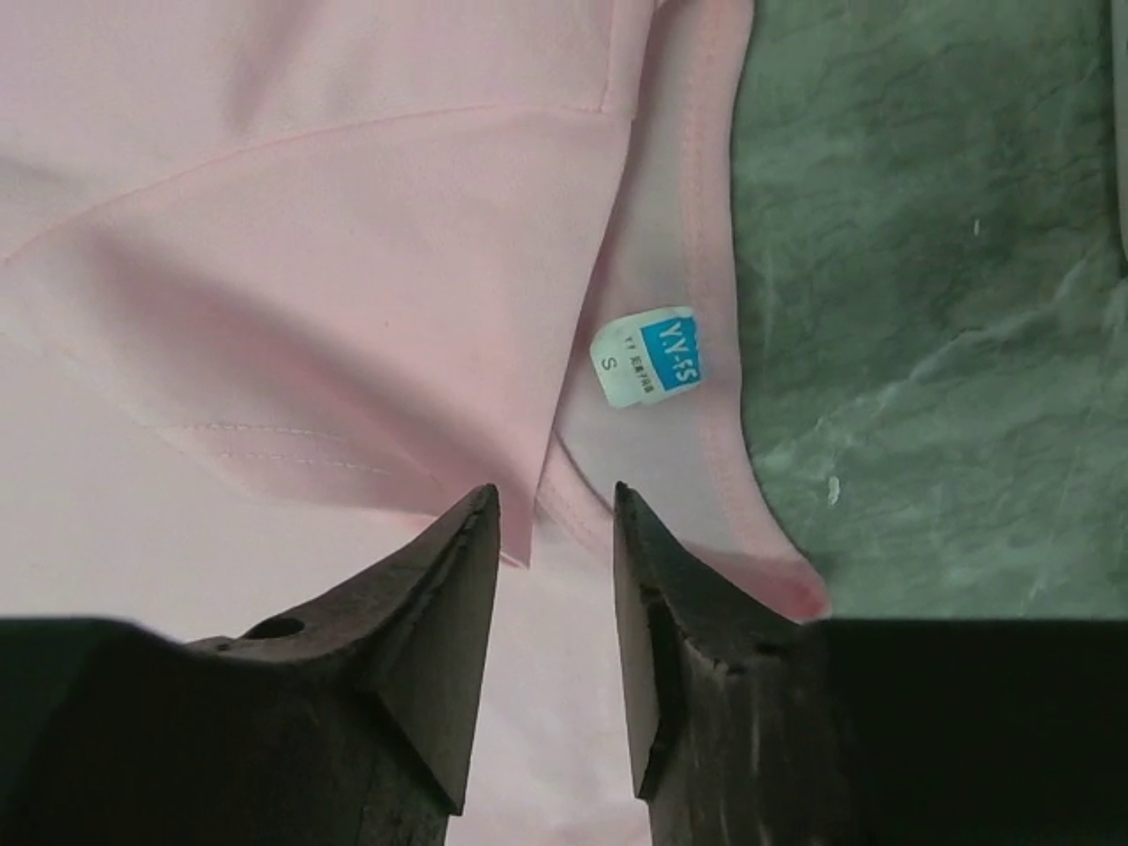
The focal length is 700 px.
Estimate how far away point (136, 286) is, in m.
0.183
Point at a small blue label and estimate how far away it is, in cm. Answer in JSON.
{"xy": [672, 339], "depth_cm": 18.9}
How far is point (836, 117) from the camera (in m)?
0.171
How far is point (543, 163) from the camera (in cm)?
17.6
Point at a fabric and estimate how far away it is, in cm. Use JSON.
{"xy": [323, 245], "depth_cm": 18.4}
